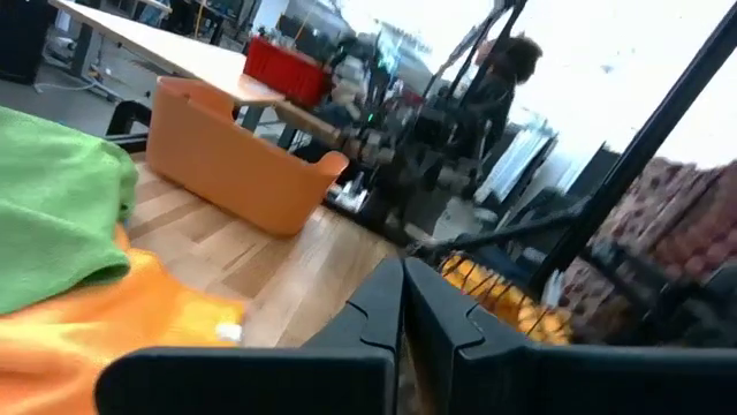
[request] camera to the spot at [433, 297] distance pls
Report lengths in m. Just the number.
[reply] 0.08
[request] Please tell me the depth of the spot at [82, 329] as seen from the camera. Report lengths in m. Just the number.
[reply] 0.23
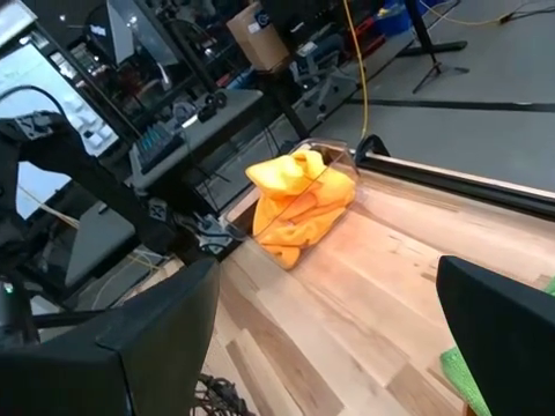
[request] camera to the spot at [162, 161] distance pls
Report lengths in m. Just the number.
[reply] 1.15
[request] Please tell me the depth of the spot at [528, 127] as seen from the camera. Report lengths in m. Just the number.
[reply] 1.87
